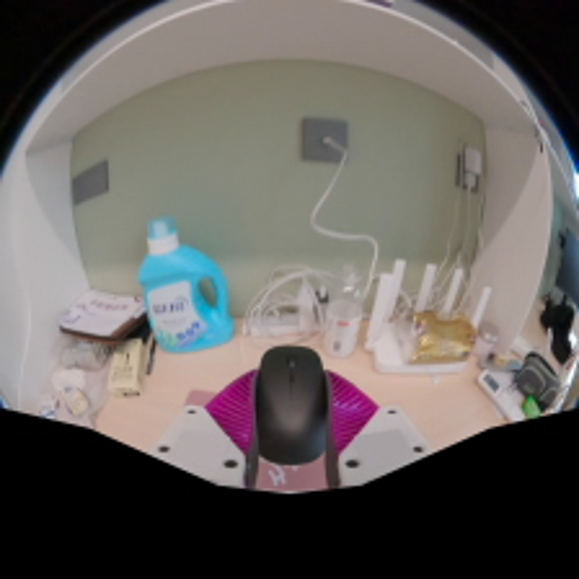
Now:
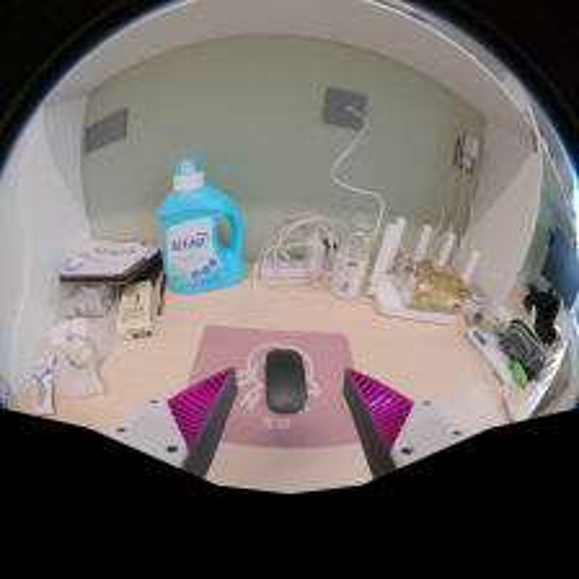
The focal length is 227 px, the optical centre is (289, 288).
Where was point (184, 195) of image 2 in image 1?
[160, 259]
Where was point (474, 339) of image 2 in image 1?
[485, 386]
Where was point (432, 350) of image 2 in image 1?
[435, 407]
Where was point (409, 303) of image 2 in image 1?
[410, 360]
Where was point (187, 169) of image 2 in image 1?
[161, 231]
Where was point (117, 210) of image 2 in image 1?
[109, 264]
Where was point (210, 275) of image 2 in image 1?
[195, 336]
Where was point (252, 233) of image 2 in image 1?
[239, 290]
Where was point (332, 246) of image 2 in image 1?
[322, 300]
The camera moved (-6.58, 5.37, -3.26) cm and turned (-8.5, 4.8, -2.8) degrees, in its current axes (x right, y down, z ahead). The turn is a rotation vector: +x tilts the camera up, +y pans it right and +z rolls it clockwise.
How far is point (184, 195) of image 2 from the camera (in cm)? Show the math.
In image 1: (160, 259)
Lens distortion: too large to triangulate
Depth ≈ 34.6 cm
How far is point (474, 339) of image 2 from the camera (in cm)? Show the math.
In image 1: (485, 386)
Lens distortion: too large to triangulate
Depth ≈ 38.8 cm
